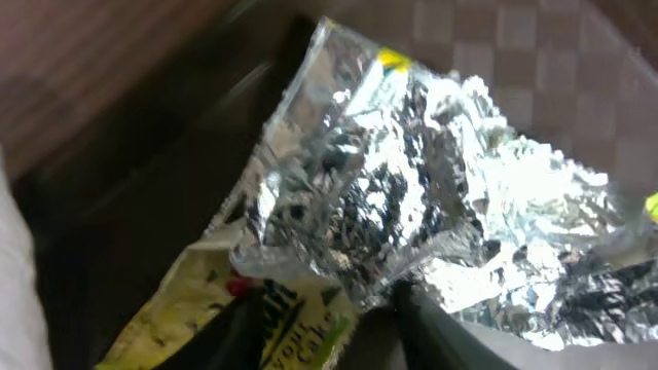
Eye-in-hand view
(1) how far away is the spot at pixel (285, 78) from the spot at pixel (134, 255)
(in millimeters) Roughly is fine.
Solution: Around 71mm.
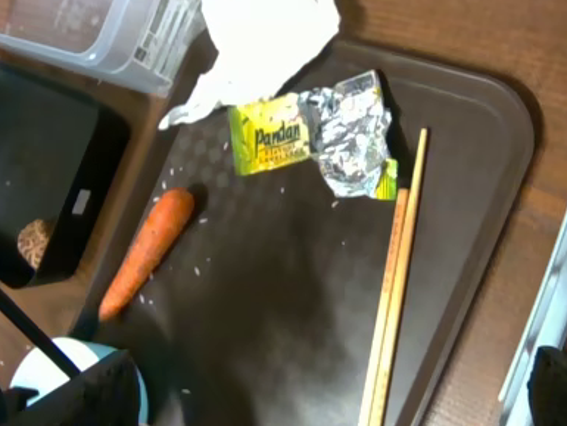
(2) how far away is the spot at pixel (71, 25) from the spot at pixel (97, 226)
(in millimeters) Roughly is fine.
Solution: Around 229mm.
